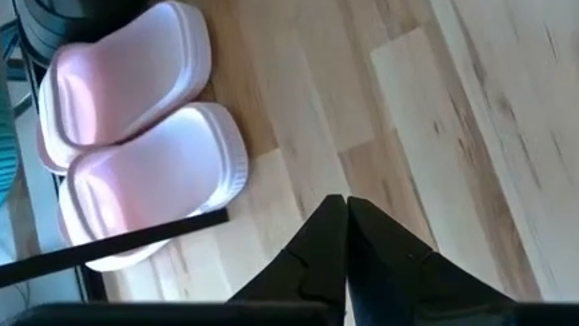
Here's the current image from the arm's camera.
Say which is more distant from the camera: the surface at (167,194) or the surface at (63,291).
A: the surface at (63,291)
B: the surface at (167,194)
A
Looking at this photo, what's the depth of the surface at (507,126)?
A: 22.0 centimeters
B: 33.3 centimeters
A
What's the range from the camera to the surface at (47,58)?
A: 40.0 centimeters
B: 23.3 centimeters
A
